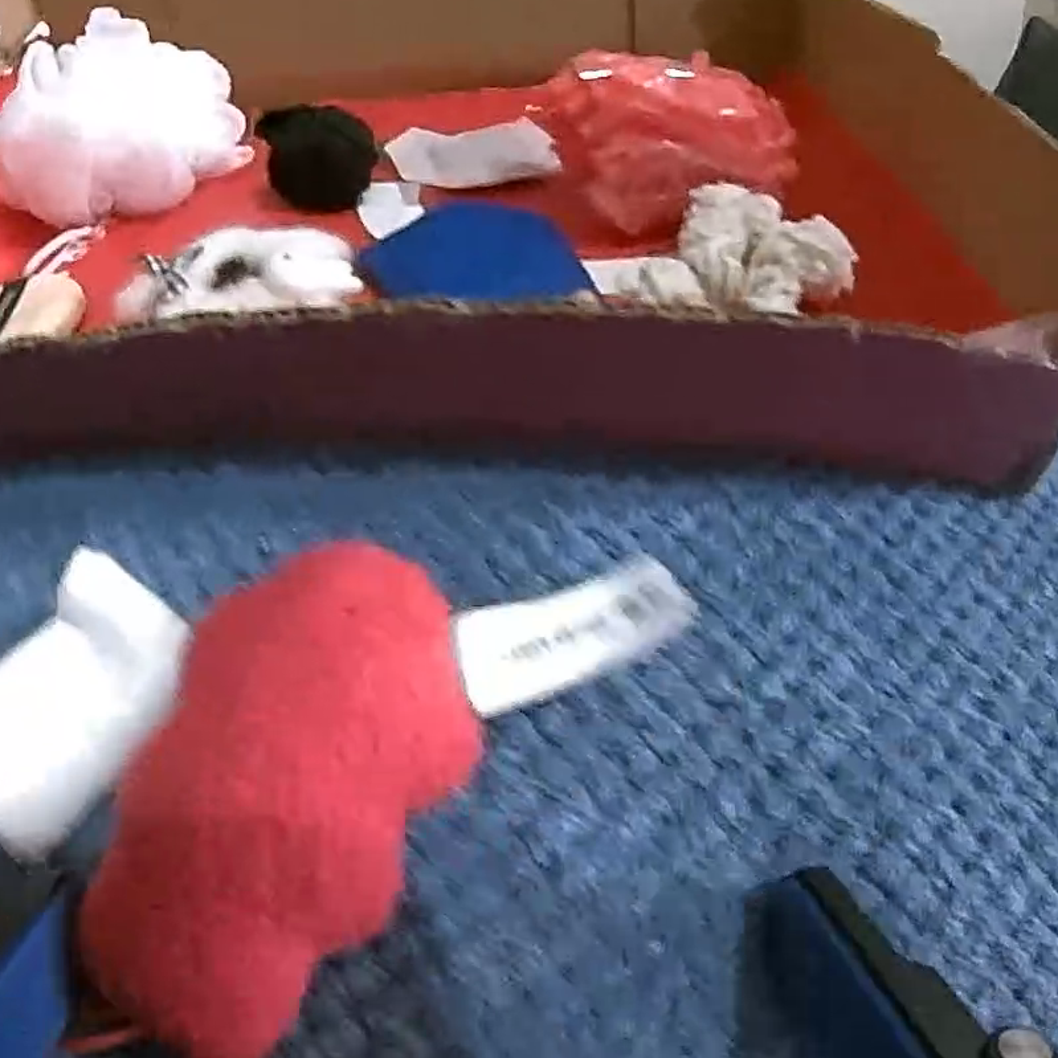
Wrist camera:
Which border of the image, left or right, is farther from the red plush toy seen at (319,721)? right
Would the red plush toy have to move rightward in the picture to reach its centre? yes
